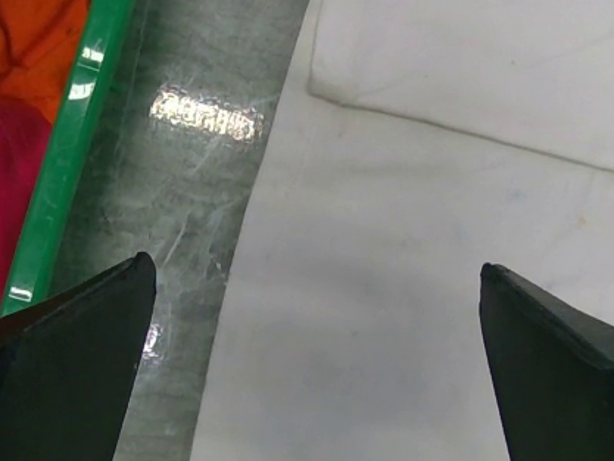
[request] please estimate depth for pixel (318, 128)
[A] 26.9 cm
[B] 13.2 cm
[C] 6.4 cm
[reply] A
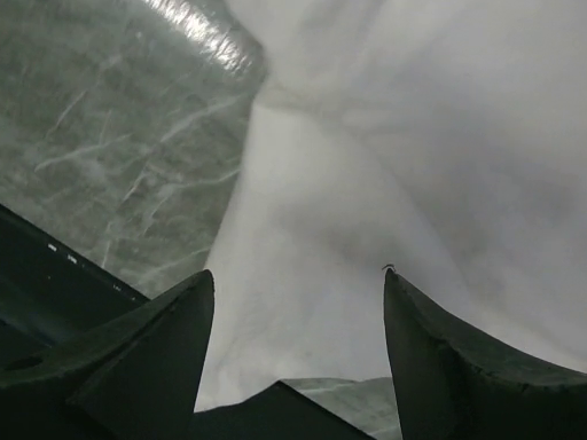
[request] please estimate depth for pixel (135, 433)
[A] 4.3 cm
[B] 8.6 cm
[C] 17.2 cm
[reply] B
